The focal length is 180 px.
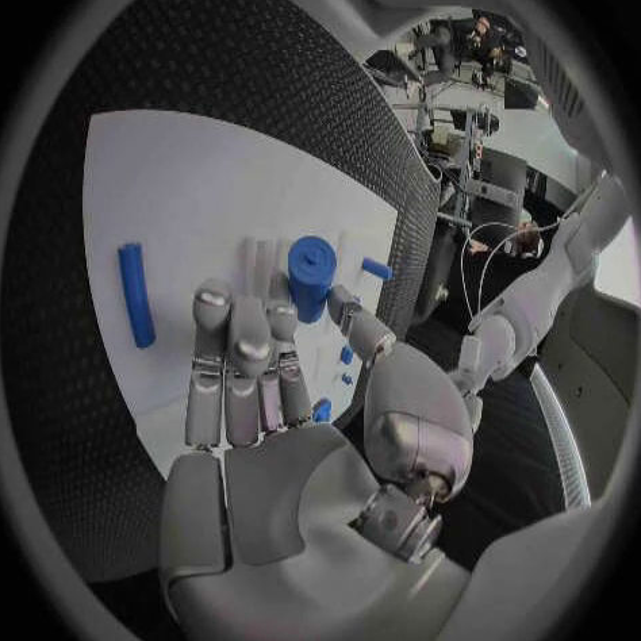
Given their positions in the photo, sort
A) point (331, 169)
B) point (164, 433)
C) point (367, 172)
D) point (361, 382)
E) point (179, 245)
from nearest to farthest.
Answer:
point (179, 245) → point (164, 433) → point (331, 169) → point (367, 172) → point (361, 382)

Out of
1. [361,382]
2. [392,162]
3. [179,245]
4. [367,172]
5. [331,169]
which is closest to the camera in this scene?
[179,245]

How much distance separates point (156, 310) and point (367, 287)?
0.270 m

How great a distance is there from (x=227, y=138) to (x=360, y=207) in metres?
0.169

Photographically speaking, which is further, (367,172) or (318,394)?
(318,394)

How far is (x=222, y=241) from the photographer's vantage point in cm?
11.3

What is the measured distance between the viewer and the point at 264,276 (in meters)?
0.149

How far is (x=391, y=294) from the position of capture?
0.402 metres

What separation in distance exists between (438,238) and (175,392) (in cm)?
148.7

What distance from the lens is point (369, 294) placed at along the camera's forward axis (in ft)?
0.988

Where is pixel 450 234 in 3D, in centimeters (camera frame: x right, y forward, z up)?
(100.8, 113.3, 52.7)

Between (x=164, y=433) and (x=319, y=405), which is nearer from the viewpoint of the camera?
(x=164, y=433)

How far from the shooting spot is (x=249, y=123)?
0.311 feet

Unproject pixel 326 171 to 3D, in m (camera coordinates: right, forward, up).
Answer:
(0.007, 0.158, 0.119)

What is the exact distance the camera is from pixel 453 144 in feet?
2.778

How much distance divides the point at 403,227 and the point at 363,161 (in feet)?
0.635

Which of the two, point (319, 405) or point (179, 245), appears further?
point (319, 405)

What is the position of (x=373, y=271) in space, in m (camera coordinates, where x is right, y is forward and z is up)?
(0.072, 0.235, 0.053)

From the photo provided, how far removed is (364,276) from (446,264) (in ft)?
5.071

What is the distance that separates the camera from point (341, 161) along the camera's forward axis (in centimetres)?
16.9

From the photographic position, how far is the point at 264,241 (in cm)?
13.8

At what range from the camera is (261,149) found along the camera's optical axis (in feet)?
0.354

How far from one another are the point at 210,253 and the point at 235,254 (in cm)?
2.0
